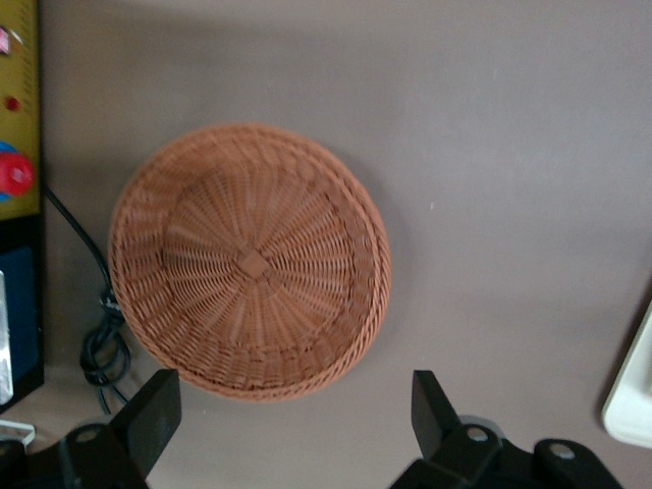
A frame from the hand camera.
Please give distance of the surface at column 235, row 361 from the surface at column 489, row 288. (in cm)
Roughly 30.1 centimetres.
Estimate depth: the surface at column 453, row 152. (in cm)
The surface at column 453, row 152 sits about 40.6 centimetres away.
In this picture, how far from the camera is the surface at column 365, row 68 (cm)?
Roughly 39.5 centimetres.
Camera distance of the surface at column 489, row 288 (cm)?
43.8 centimetres or so.
What is the depth separation between the surface at column 568, row 100 and the surface at column 235, row 361, the farther of the two (cm)?
By about 7.6 centimetres.
I want to know how far the surface at column 44, row 307 is from the camera. (in cm)
Somewhere near 49.0 centimetres.
I'd like to know the distance between the surface at column 568, row 100 and the surface at column 365, row 68. (in cm)
20.2 centimetres or so.
At what distance from the camera does the surface at column 35, row 370 appear (cm)?
I'd estimate 48.0 centimetres.
